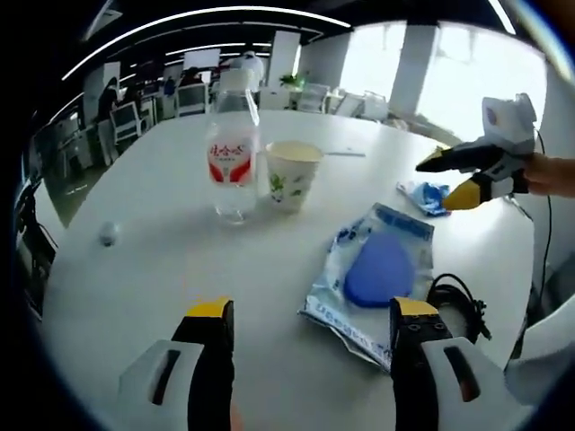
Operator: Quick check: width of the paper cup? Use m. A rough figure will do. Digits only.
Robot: 0.06
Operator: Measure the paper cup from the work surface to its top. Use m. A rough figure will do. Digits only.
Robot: 0.08
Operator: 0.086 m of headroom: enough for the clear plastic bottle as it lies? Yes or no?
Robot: no
